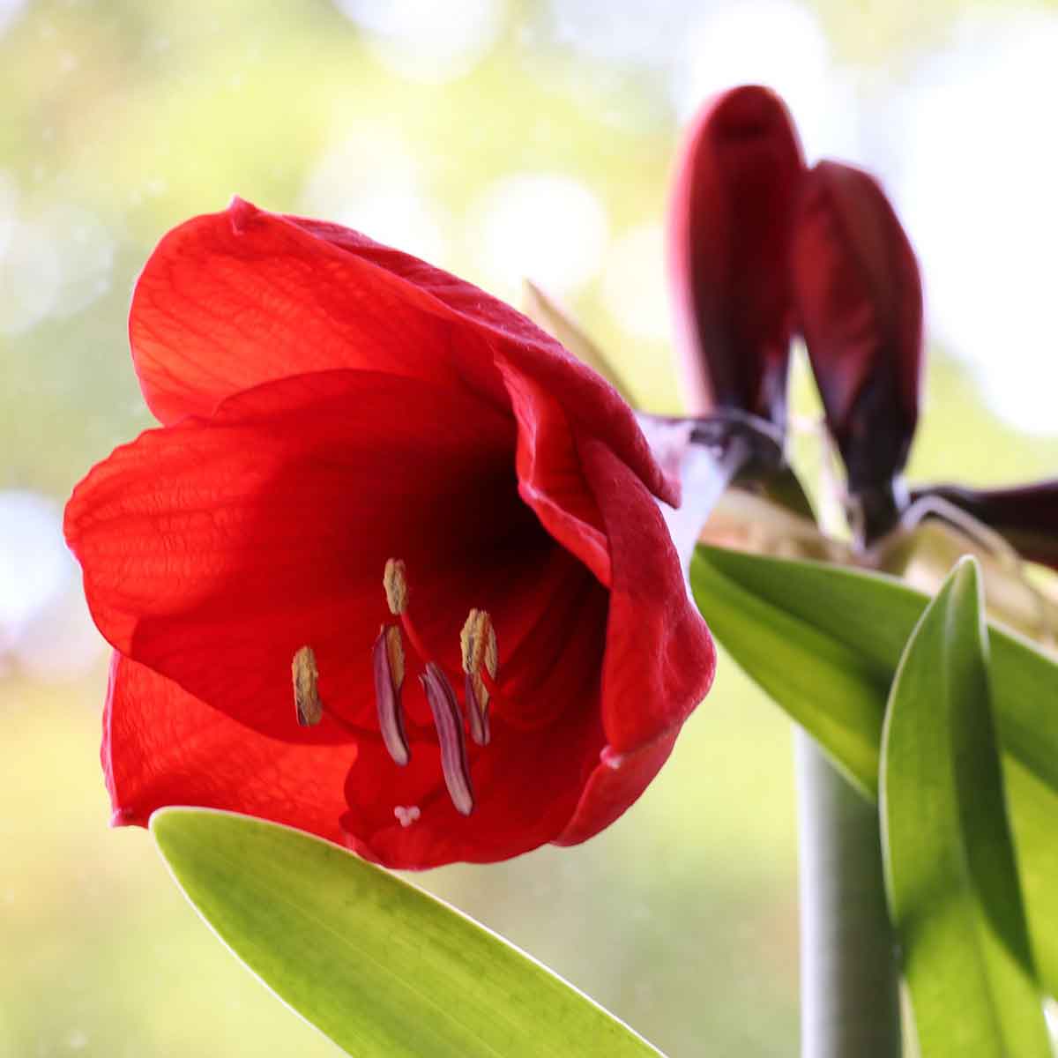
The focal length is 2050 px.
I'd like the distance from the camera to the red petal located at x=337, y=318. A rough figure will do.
37 cm
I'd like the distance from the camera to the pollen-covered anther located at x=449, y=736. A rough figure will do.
36 cm
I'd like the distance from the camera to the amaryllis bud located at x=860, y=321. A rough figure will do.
47 cm
